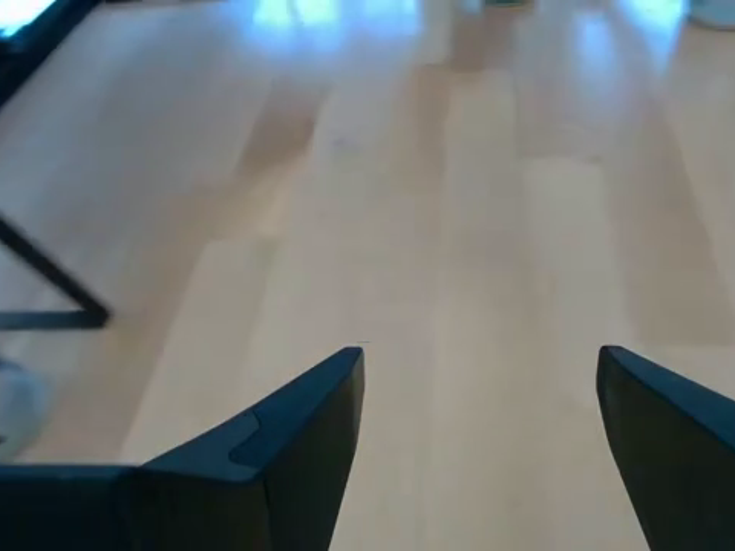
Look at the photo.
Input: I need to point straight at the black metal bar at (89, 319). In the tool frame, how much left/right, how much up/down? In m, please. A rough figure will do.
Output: left: 0.19m; down: 0.06m
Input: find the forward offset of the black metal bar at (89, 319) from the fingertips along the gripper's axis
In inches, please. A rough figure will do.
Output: 6in
